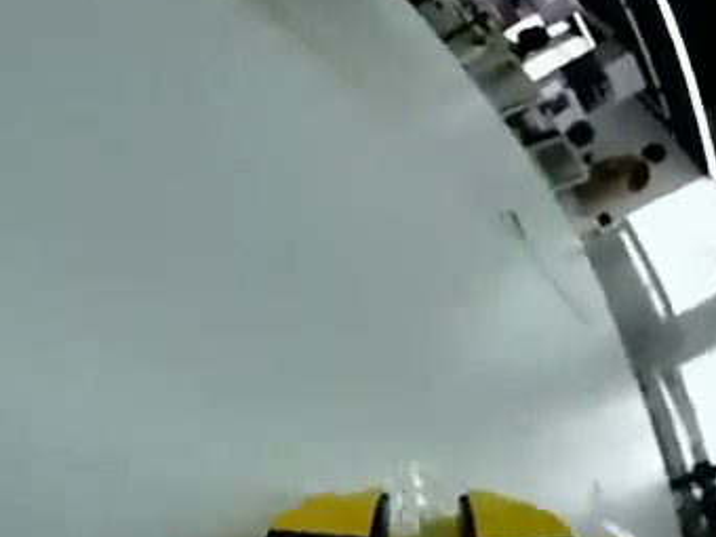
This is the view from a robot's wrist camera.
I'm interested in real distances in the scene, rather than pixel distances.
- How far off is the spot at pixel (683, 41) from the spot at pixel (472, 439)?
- About 479.3 centimeters.
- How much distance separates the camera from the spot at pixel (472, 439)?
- About 20.5 centimeters.
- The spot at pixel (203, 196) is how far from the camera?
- About 14.7 centimeters.
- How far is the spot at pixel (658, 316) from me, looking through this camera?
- About 112.4 centimeters.
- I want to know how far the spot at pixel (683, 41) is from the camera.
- About 307.3 centimeters.
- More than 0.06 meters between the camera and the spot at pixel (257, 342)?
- Yes.
